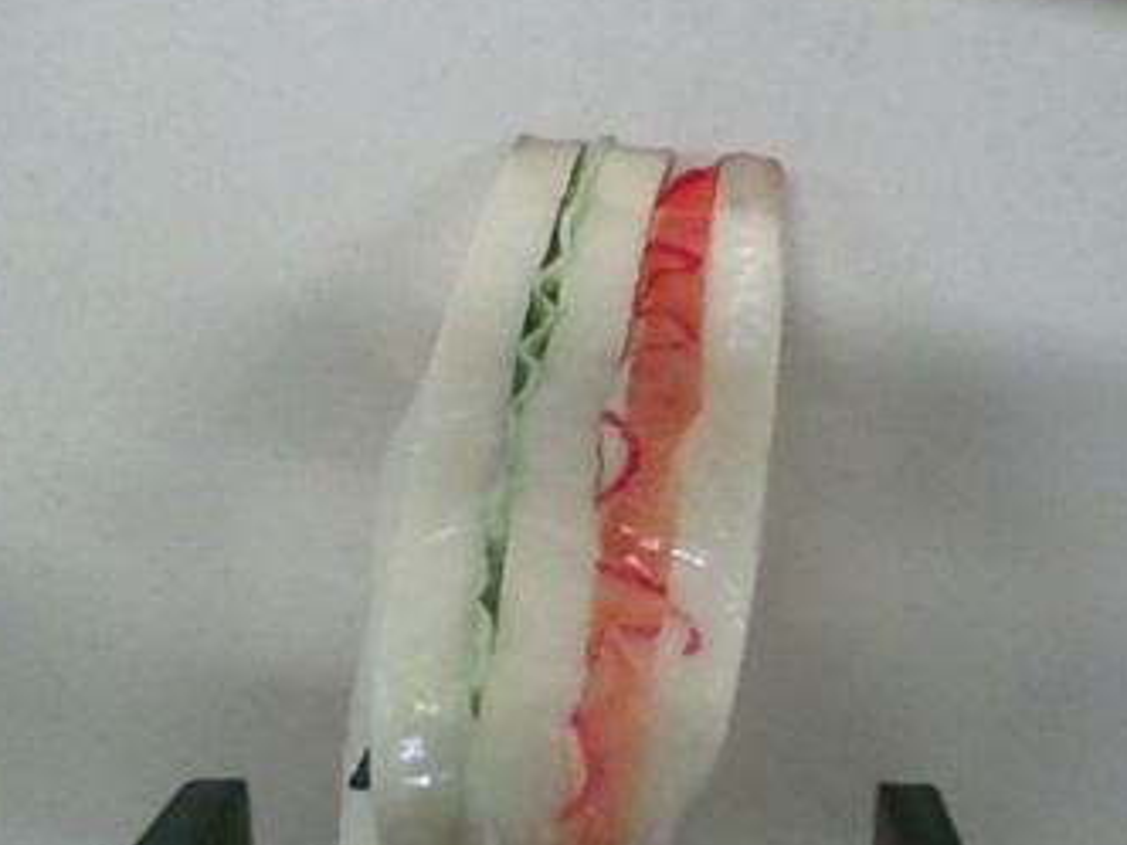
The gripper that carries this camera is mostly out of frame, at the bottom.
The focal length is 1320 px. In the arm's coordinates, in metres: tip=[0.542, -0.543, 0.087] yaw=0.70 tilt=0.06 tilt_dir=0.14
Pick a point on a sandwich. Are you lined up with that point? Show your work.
Sandwich: pixel (571, 626)
Going straight down, the gripper lands at: (570, 822)
Gap right in the image ~ 0.001 m
Gap up in the image ~ 0.027 m
Image right, in the arm's axes = (cos(yaw), sin(yaw)) = (cos(0.70), sin(0.70)) = (0.765, 0.644)
Image up, in the arm's axes = (-sin(yaw), cos(yaw)) = (-0.644, 0.765)
Move = gap right * image right + gap up * image up = 0.001 * (0.765, 0.644) + 0.027 * (-0.644, 0.765) = (-0.017, 0.021) m
Target = tip + move = (0.542, -0.543) + (-0.017, 0.021) = (0.525, -0.522) m
Distance to move = sqrt((-0.017)**2 + 0.021**2) = 0.027 m
Lined up (within 0.02 m)? 0.027 >= 0.02, so no
